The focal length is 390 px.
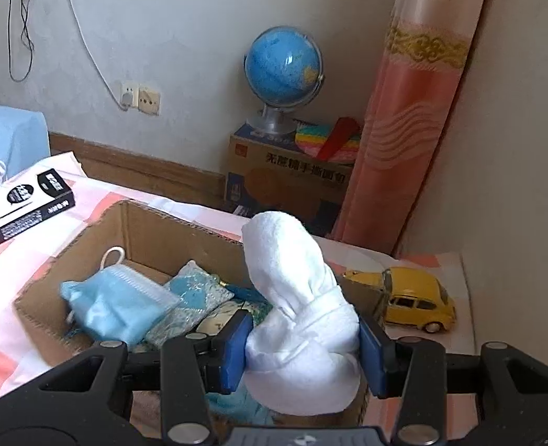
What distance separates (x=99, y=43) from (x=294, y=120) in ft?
2.515

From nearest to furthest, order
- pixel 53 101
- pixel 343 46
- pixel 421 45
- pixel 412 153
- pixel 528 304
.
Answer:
pixel 528 304 → pixel 421 45 → pixel 412 153 → pixel 343 46 → pixel 53 101

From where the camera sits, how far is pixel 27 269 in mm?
323

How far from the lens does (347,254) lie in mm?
404

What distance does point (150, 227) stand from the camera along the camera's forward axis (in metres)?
0.313

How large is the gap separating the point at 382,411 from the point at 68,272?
0.255 m

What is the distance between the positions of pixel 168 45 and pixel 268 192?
594 millimetres

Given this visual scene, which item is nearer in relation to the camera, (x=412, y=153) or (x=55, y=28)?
(x=412, y=153)

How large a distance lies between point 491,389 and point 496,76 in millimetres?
525

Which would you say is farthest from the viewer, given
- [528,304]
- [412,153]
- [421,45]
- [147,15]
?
[147,15]

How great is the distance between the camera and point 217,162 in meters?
1.325

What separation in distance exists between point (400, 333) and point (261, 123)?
2.725ft

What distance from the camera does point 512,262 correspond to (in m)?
0.299

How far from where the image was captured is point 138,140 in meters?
1.373

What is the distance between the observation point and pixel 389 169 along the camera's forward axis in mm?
734

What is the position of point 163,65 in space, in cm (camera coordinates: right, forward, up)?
(-37.3, 117.8, 51.5)

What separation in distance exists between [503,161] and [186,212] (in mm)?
356

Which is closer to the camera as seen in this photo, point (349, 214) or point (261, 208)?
point (349, 214)

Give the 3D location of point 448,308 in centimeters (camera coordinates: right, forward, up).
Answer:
(15.6, 32.1, -7.7)

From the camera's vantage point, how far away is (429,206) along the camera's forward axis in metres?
0.676

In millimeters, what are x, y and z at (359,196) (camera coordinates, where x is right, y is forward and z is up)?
(175, 782, 55)

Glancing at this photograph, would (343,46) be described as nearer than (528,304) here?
No

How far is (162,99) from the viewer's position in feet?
4.102
